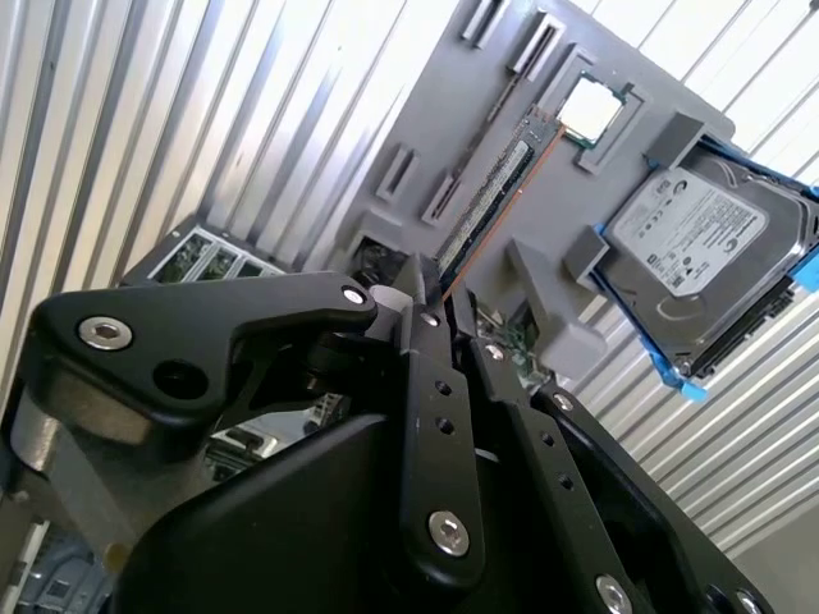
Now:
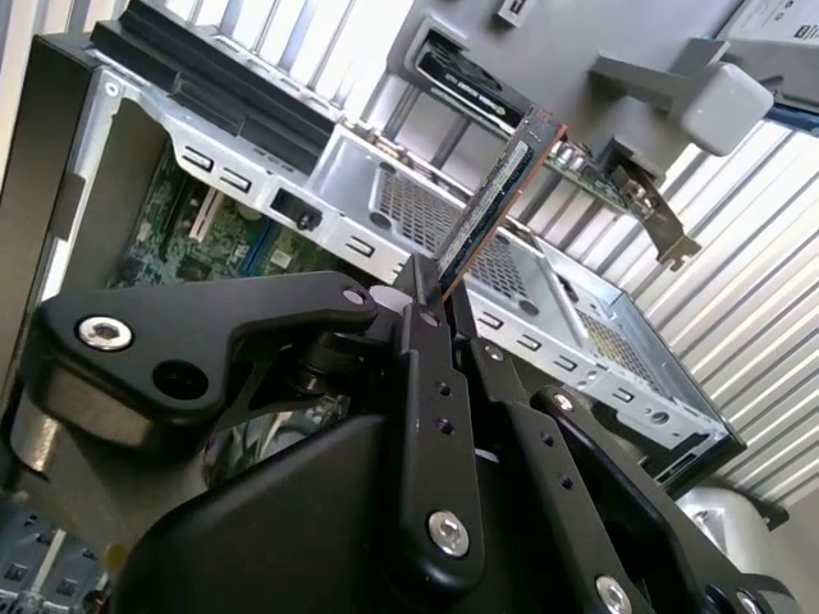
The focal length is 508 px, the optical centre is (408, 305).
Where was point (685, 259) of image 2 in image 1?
hidden
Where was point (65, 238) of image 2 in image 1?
hidden
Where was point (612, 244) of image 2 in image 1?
hidden
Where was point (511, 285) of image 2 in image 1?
hidden
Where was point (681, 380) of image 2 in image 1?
hidden
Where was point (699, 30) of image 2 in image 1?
[593, 219]
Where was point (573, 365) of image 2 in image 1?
hidden
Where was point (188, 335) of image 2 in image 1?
on the gripper
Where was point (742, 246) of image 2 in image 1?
[648, 372]
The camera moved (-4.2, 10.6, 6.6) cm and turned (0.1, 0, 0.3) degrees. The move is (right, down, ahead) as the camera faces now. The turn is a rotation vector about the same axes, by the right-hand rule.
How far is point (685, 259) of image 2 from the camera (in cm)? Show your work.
Same point in image 1: hidden, so can't triangulate
Depth by eye ≈ 26.3 cm
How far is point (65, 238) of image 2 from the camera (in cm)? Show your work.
Same point in image 1: hidden, so can't triangulate
Depth by eye ≈ 21.1 cm
